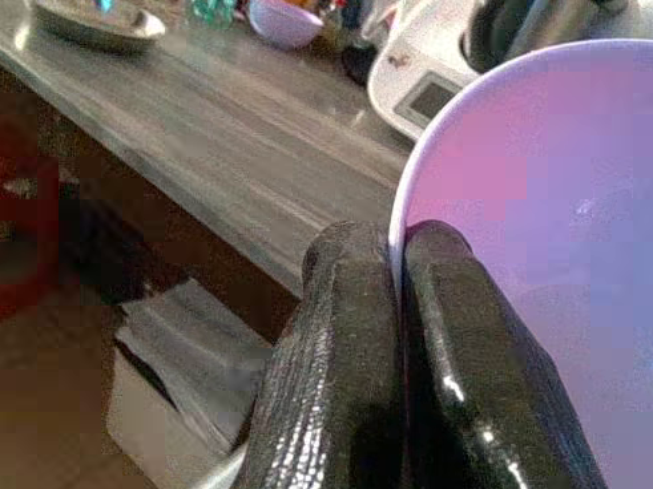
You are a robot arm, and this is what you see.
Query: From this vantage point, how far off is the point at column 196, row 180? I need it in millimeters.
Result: 402
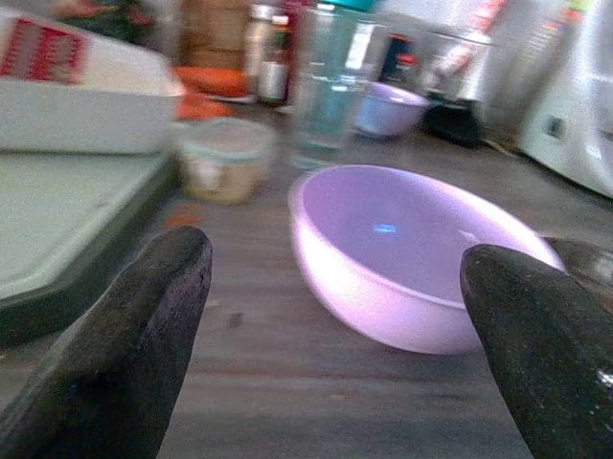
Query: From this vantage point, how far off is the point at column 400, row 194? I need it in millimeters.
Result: 268
